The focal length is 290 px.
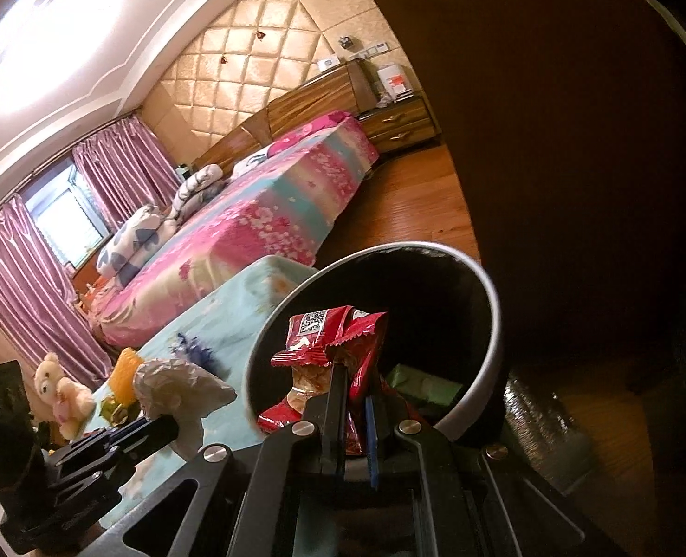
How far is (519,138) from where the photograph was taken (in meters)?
0.23

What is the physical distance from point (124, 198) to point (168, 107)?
104.6cm

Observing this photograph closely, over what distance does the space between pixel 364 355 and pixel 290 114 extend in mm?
2405

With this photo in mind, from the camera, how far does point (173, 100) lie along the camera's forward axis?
84.42 inches

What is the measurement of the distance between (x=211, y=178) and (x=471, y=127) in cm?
213.1

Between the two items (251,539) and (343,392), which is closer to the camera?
(251,539)

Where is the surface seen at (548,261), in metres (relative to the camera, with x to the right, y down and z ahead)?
(0.262, -0.027, 0.303)

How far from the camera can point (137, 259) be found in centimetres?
147.2

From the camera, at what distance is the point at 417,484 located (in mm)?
59

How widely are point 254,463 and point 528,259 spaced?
0.36 metres

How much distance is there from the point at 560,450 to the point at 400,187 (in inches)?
60.31

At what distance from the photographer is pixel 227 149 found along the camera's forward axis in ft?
7.83

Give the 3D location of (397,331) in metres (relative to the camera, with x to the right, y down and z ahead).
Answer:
(0.048, 0.047, 0.253)

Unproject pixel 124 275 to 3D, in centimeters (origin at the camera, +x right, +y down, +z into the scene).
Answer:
(-137.7, -5.1, 144.3)

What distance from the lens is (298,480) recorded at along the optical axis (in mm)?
61

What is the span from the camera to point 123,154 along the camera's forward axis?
6.865 ft

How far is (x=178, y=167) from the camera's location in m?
2.62

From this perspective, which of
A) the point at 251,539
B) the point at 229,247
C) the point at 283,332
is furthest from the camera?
the point at 229,247

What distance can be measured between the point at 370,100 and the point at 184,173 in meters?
2.06

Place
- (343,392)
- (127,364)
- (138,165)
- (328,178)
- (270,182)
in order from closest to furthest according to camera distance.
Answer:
(343,392), (127,364), (270,182), (328,178), (138,165)

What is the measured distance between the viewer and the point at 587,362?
37.2cm

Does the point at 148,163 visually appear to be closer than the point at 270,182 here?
No
